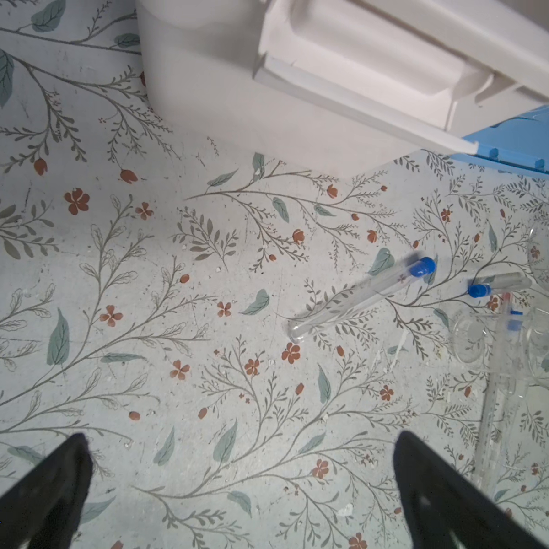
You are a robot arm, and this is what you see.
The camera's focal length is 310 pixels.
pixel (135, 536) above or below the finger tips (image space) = below
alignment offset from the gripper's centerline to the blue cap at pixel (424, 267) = right 177 mm, down 37 mm
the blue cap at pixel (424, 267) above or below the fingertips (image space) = above
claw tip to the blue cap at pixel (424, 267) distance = 269 mm
